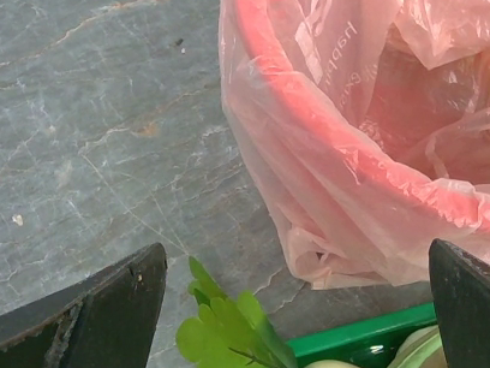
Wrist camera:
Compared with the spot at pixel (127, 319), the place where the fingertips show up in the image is higher.
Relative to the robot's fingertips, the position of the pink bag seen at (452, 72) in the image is higher.
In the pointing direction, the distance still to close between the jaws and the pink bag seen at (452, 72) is 8.2 in.
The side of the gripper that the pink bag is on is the right.
